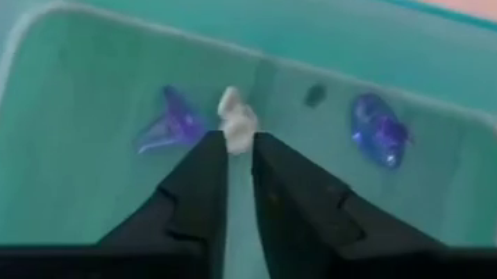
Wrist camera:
* **jaw tip to the pale greyish trinket at (233,117) distance:** 1.3 inches
